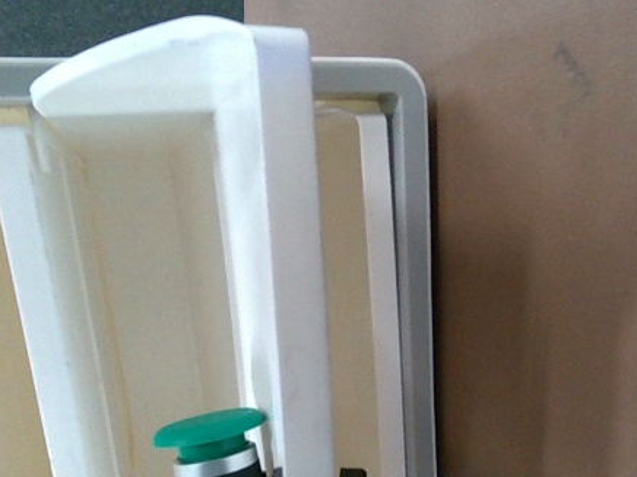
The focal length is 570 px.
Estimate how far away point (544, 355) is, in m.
0.189
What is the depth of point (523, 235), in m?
0.192
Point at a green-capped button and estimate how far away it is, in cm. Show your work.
Position in the image: (208, 436)
Edge pixels: (155, 447), (253, 428)
Size in the image = √((253 − 155)² + (447 − 428)²) = 100 px
Physical size ≈ 2.8 cm
Distance = focal length × physical size ÷ size in the image = 570 × 2.8 ÷ 100 = 16.0 cm
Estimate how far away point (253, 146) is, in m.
0.125
